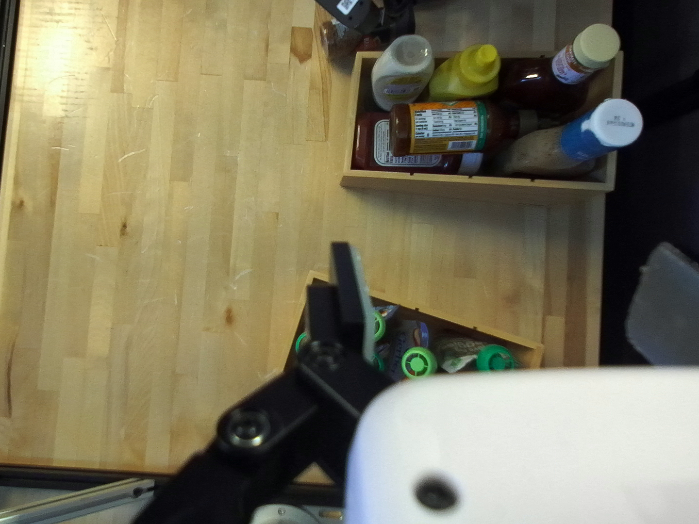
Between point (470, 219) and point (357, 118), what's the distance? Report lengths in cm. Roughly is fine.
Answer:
19 cm
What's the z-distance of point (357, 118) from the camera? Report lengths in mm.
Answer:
588 mm
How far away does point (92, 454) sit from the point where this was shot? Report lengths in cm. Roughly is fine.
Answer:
60 cm
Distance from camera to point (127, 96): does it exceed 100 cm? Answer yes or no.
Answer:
no
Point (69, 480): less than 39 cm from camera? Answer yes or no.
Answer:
no
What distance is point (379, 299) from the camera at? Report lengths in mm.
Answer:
586 mm
